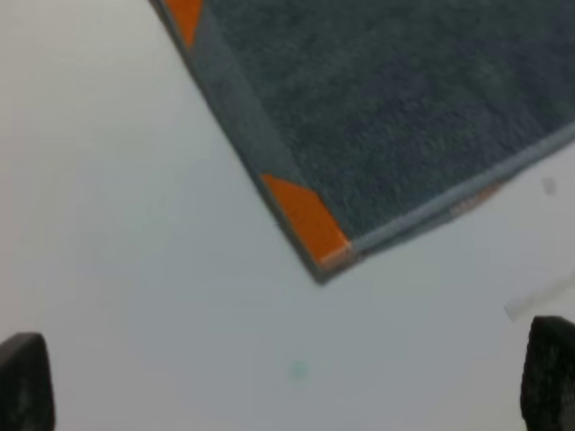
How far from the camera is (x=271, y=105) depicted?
0.27 metres

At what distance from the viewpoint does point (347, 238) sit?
0.909ft

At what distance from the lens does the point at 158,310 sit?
0.27 m

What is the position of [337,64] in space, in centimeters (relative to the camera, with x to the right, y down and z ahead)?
(2.2, -6.5, 27.0)

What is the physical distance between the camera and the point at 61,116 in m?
0.26

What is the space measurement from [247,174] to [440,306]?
0.11 meters

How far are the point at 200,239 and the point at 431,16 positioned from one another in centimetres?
14.2

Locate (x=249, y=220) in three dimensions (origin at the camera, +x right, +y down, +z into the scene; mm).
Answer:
(-17, 2, 273)

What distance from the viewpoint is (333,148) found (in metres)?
0.27

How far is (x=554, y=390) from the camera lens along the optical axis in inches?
3.95

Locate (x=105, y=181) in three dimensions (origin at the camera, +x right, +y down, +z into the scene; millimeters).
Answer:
(-77, -14, 261)

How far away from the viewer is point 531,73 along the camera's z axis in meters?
0.29

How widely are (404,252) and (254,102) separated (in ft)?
0.32

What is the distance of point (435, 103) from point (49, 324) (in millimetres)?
192

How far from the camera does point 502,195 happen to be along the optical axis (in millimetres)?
292

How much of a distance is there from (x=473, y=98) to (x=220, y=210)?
0.12 meters

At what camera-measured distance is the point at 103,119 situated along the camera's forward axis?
10.22 inches

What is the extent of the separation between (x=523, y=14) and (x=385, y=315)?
0.493 ft
